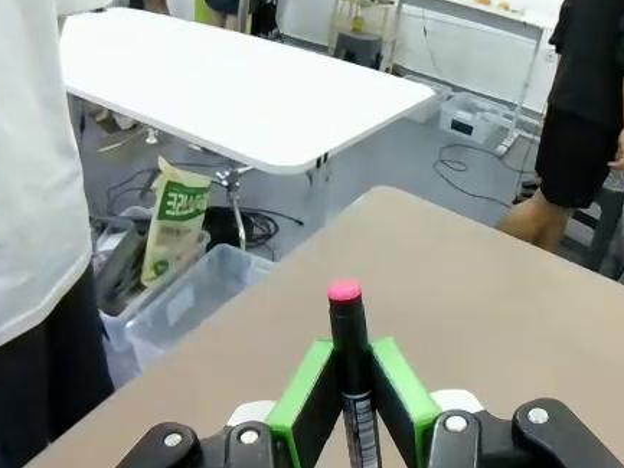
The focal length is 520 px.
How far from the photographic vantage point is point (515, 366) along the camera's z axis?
18.09 inches

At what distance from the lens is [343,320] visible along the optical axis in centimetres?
13.2

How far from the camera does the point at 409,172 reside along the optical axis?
2917 millimetres

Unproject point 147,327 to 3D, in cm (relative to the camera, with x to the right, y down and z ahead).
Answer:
(-48.5, 27.5, 147.4)

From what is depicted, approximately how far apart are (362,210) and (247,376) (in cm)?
30.1

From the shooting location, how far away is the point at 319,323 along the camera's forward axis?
1.586 feet

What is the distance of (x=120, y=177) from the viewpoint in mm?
2374

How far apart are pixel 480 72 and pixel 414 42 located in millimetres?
552

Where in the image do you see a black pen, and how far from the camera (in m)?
(353, 411), 0.137 m

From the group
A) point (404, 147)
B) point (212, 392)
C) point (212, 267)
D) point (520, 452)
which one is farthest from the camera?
point (404, 147)

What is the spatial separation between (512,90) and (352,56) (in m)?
1.208

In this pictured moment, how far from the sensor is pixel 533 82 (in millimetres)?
3345

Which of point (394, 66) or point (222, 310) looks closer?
point (222, 310)

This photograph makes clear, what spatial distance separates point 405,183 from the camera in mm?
2801

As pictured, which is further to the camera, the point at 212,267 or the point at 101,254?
the point at 212,267

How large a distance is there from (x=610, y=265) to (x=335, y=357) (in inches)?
100.74

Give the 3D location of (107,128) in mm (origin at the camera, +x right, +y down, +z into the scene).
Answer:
(-1170, -589, 2786)

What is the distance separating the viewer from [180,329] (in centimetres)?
157.8
